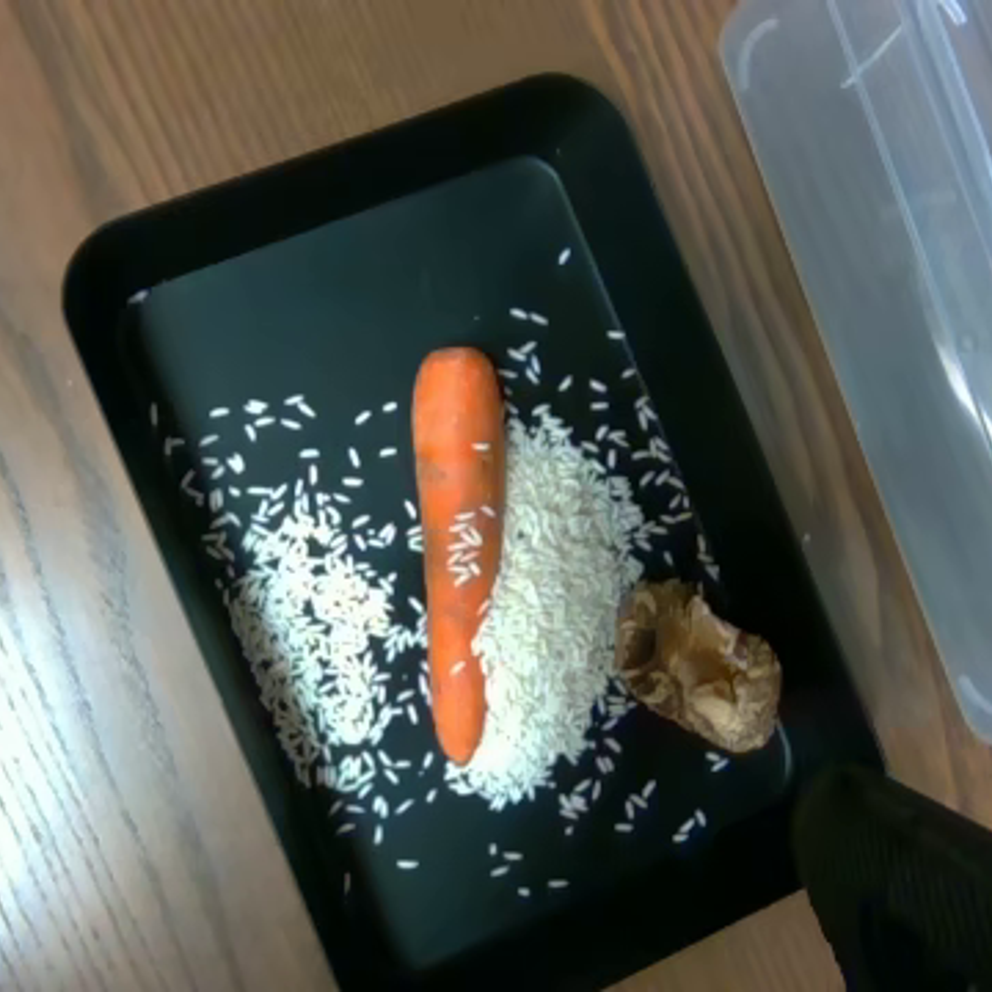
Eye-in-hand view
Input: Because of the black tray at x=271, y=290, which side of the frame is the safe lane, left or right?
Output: Right
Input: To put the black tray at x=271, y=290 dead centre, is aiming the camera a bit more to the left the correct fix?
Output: Yes
